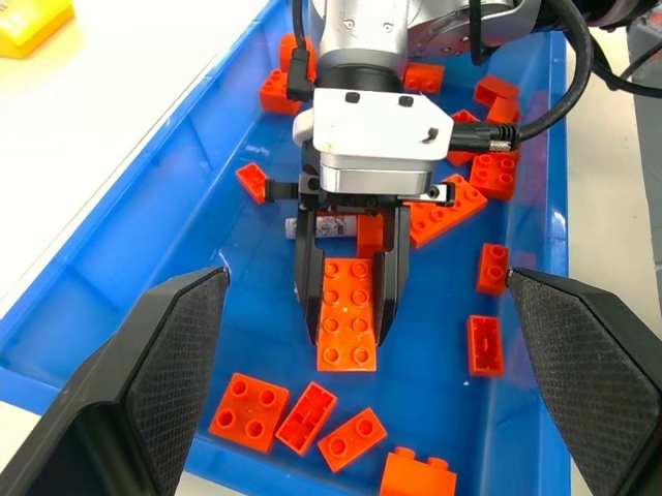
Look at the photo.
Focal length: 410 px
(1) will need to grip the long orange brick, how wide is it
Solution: 0.029m
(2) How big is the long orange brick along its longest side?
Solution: 0.061m
